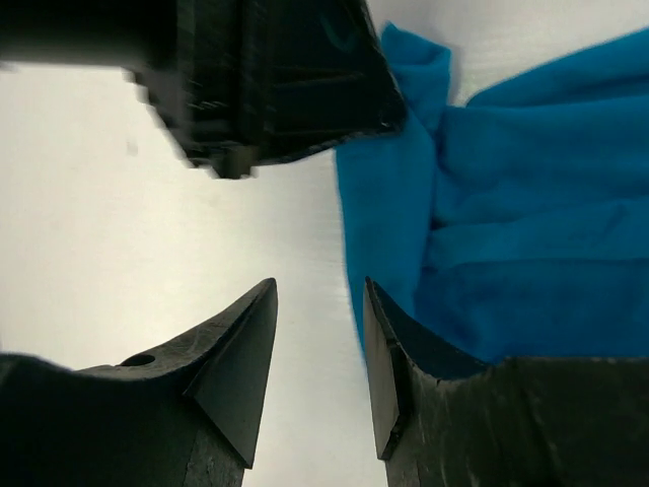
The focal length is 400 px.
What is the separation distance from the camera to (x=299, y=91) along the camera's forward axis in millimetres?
132

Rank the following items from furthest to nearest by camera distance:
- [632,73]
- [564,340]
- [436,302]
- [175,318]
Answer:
1. [175,318]
2. [436,302]
3. [564,340]
4. [632,73]

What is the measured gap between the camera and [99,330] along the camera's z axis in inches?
12.20

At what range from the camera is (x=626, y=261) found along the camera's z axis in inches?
5.82

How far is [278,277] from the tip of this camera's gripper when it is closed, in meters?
0.083

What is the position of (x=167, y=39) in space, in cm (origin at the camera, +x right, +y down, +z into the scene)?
(-3.7, -4.6, 8.9)

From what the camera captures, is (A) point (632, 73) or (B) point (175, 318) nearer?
(A) point (632, 73)

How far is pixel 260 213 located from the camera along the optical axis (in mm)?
228

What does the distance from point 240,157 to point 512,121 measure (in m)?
0.115

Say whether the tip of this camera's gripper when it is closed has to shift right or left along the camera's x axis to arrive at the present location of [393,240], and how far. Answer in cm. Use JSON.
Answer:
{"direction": "right", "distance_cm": 3.3}

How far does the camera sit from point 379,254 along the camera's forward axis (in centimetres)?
18.4

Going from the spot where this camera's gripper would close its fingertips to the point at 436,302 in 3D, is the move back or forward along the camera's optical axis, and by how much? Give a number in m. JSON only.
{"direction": "forward", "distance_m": 0.037}

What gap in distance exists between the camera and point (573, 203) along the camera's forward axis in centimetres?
15.4

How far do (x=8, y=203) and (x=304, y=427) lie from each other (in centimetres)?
32.1

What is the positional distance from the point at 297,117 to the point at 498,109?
8.4cm

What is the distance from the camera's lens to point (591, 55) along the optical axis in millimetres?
147

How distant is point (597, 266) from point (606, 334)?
28mm

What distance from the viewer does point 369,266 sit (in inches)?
7.38

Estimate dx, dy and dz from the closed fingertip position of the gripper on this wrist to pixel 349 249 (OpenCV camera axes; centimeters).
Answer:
(1.3, -1.5, 4.4)

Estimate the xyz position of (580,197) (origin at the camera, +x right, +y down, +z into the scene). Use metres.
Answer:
(0.096, -0.017, 0.153)

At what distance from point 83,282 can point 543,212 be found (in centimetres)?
32.2

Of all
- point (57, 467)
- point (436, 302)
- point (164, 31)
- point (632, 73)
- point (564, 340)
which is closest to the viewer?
point (57, 467)

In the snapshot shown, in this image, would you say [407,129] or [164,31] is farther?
[407,129]

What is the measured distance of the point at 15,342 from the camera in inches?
14.57

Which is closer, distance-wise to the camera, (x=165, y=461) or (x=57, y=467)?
(x=57, y=467)

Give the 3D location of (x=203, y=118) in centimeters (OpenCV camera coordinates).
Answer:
(-3.1, -2.9, 9.5)

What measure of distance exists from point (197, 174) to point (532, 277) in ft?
0.633
